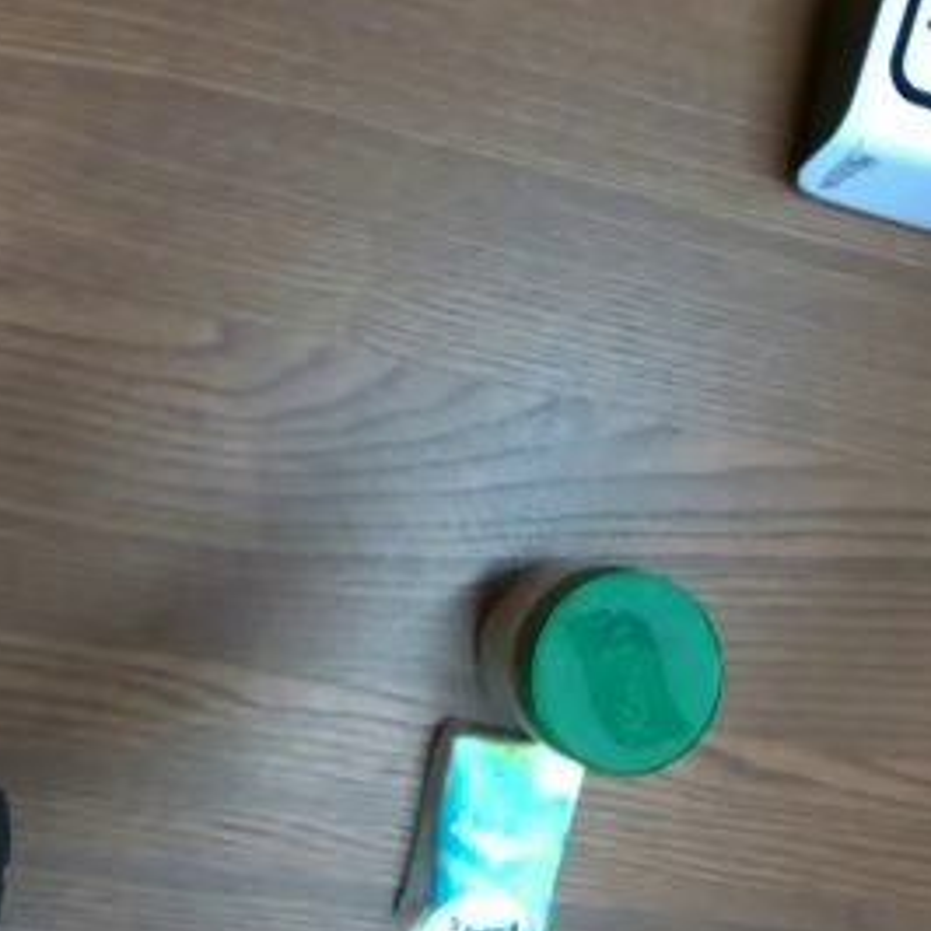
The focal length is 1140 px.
- Tell me if the ribbed green lid located at (617, 663) is wider than 0.04 meters. Format: JSON
- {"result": true}
